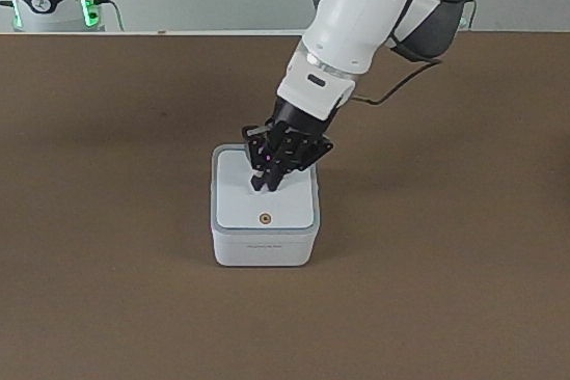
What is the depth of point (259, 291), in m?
0.929
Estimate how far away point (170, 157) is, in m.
1.069
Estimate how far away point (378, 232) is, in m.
0.991
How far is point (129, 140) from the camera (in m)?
1.084
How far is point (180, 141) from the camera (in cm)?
108.6
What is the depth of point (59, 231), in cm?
98.3
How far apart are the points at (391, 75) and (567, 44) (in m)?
0.366
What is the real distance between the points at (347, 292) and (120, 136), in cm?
45.9
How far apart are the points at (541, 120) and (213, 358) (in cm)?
70.8
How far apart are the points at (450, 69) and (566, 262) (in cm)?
40.5
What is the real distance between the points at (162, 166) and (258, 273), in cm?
24.8
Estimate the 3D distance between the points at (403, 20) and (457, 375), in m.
0.480
